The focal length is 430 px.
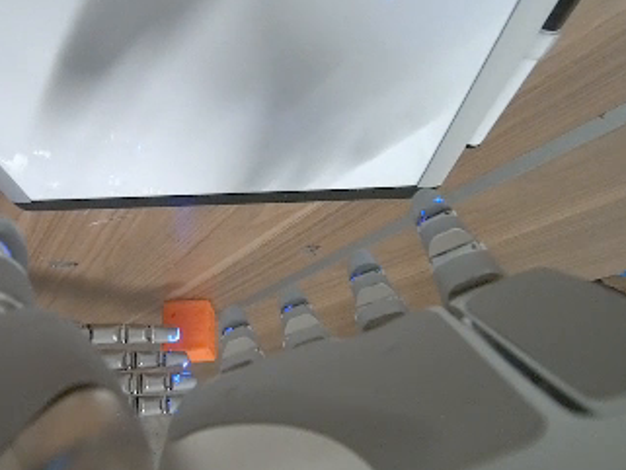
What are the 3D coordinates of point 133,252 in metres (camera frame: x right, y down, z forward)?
(-0.161, 0.015, 0.362)

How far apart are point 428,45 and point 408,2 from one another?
2.3cm

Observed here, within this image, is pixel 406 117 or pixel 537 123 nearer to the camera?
pixel 406 117

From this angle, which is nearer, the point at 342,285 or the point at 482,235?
the point at 482,235

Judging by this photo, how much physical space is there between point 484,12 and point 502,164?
136 millimetres

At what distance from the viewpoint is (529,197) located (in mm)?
345

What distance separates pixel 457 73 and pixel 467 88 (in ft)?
0.04

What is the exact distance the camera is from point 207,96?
0.667 ft

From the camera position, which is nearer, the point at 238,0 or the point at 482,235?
the point at 238,0

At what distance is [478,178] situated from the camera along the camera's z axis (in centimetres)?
31.8

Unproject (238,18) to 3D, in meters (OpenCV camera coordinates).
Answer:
(-0.031, -0.080, 0.171)

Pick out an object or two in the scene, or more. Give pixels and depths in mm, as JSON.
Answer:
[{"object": "board", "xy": [174, 18], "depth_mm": 166}]

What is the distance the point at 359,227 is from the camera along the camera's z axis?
0.36m

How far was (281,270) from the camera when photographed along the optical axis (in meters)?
0.42

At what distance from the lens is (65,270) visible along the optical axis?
37.8 cm

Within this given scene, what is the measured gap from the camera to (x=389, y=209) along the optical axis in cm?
34.0

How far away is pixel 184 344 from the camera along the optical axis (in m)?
0.46

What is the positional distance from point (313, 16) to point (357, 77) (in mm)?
39
